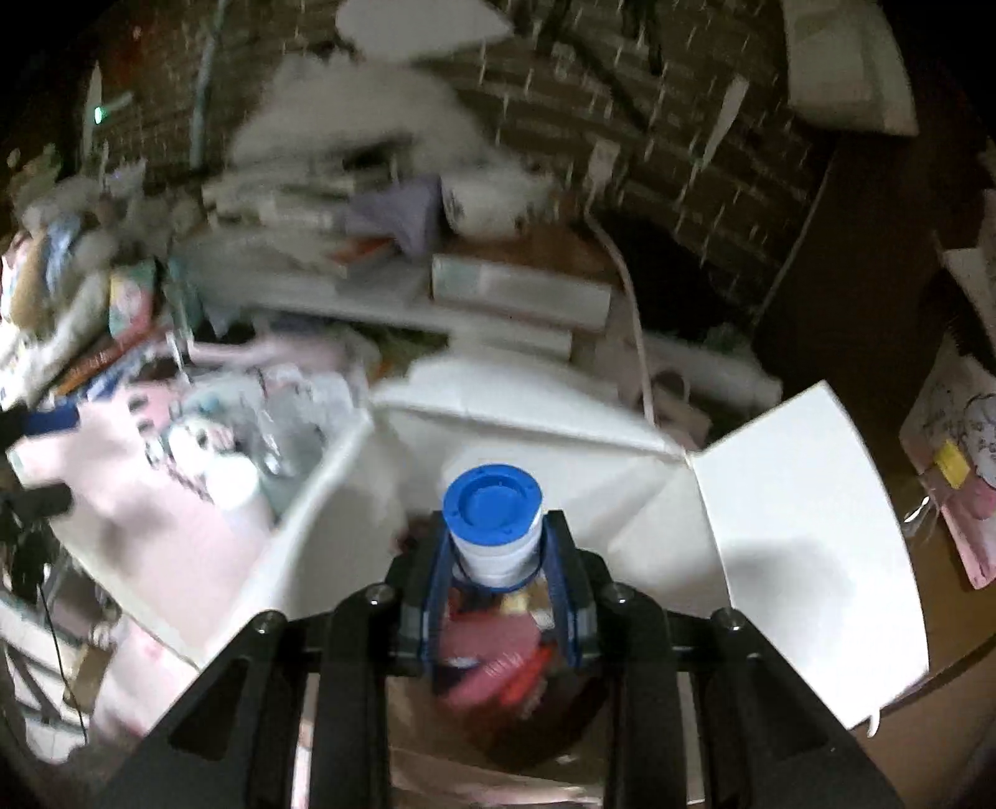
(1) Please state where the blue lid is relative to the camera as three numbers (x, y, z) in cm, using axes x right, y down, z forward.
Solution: (-0.2, 2.7, 11.6)
